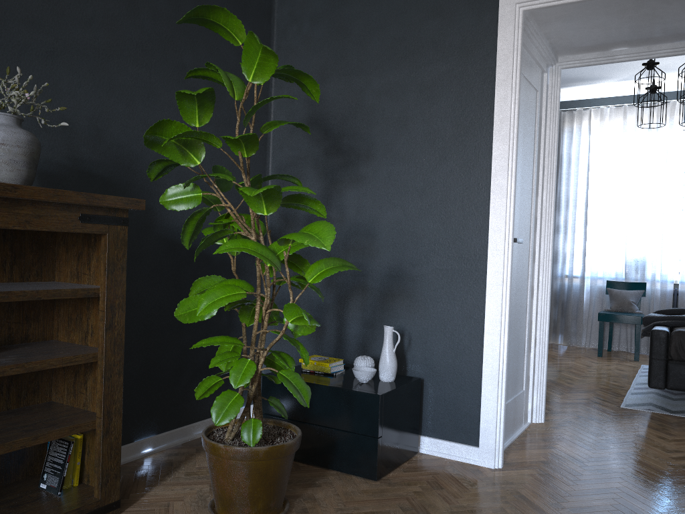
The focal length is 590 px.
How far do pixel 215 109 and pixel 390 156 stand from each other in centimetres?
96

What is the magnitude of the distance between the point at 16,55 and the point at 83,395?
130 centimetres

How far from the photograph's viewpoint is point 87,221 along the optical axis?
6.64 feet

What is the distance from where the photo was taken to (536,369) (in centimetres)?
364

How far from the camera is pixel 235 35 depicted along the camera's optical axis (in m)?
2.29

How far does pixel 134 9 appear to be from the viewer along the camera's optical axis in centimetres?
266

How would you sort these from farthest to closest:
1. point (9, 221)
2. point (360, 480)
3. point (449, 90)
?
point (449, 90)
point (360, 480)
point (9, 221)

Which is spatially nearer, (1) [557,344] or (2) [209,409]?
(2) [209,409]

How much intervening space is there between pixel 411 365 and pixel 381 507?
88 centimetres

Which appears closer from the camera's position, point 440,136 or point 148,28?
point 148,28

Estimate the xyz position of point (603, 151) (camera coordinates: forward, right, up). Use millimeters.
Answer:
(6807, 2990, 1318)

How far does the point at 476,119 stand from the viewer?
2905 millimetres

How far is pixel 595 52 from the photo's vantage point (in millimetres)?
3475

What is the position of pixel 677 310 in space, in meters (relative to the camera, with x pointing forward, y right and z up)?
(4.50, 2.54, -0.34)

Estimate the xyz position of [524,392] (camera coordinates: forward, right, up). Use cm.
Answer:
(350, 107, -74)

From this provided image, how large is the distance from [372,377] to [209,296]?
105cm

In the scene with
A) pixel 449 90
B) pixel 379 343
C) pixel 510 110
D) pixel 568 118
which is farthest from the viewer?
pixel 568 118

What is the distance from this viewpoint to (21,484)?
2218mm

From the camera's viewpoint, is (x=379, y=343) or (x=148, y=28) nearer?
(x=148, y=28)

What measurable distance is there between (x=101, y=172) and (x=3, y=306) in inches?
27.7

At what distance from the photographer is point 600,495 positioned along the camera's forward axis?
256 cm

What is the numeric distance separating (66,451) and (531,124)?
284 centimetres

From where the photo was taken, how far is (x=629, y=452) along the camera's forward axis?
3160 millimetres
